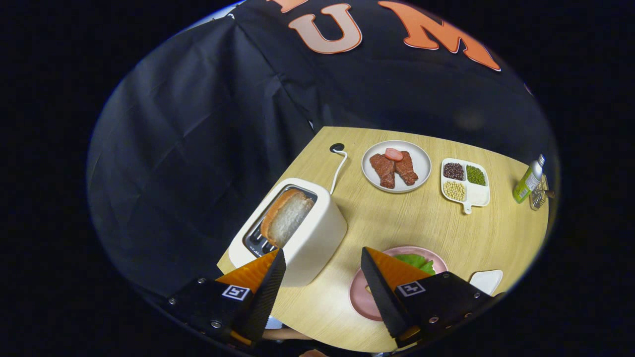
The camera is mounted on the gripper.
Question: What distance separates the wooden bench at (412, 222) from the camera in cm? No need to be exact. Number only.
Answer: 34

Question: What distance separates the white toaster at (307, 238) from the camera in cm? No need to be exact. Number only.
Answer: 22

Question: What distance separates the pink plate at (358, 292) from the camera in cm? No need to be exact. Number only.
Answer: 25

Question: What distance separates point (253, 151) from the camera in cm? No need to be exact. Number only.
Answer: 85

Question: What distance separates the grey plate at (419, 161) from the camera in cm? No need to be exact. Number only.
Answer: 43

